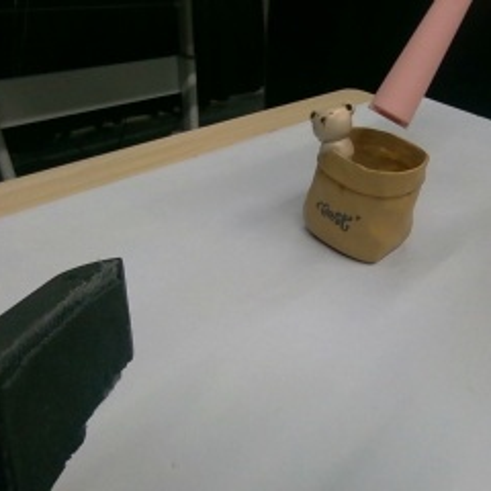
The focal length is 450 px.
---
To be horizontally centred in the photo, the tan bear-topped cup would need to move left.
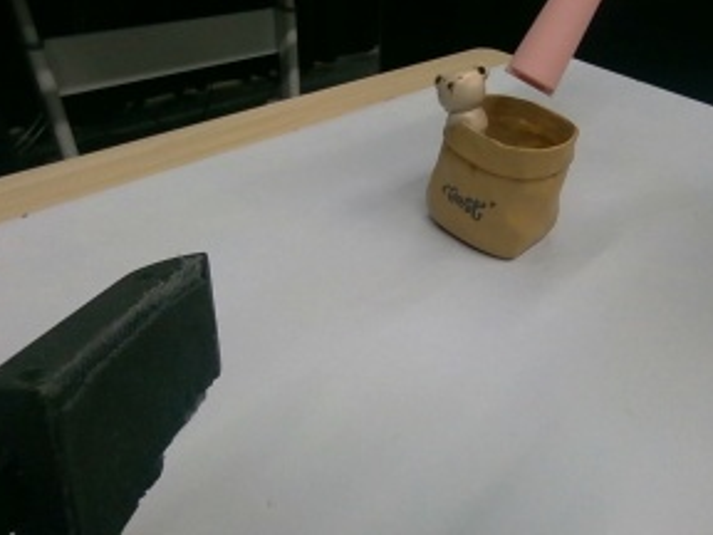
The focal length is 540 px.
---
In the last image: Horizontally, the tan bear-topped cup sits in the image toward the right.
